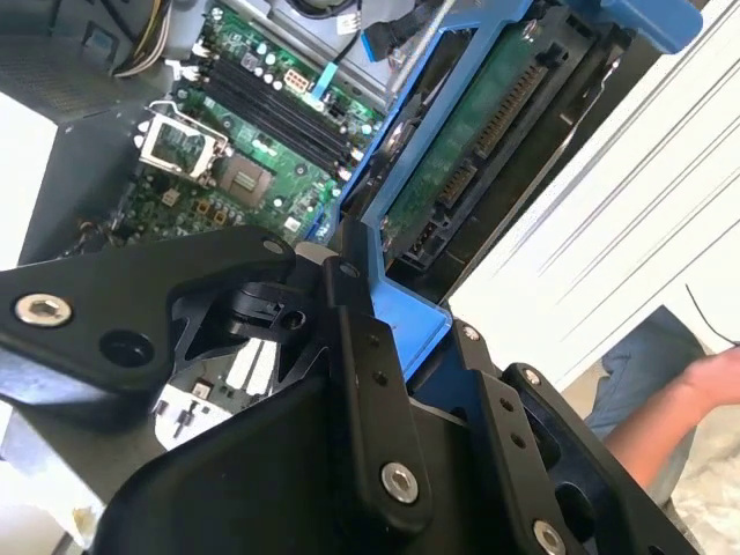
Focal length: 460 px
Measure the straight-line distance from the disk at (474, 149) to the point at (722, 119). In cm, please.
40.5 cm.

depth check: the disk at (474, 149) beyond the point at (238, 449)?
Yes.

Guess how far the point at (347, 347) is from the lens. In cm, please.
8.5 cm.

